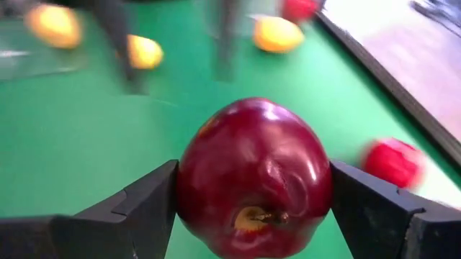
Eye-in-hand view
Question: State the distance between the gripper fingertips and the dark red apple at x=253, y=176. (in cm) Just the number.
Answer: 2.9

